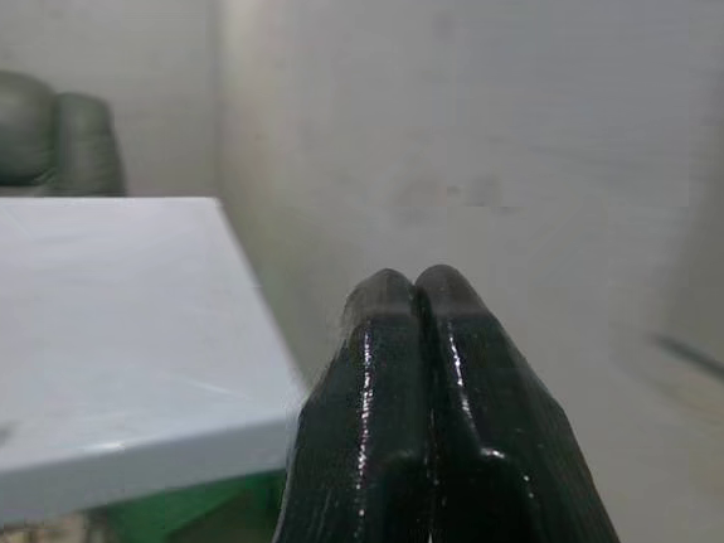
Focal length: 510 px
### Could you figure out which of the green support at (176, 518) and the point at (613, 80) is farther away?
the green support at (176, 518)

### How far into the scene is the point at (183, 468), counting from the camera, in m?
0.346 meters

### If I'm looking through this camera, how far away is the point at (384, 360), in m?
0.066 meters

### What's nearer the camera in this picture, the point at (426, 23) or the point at (258, 328)?
the point at (426, 23)

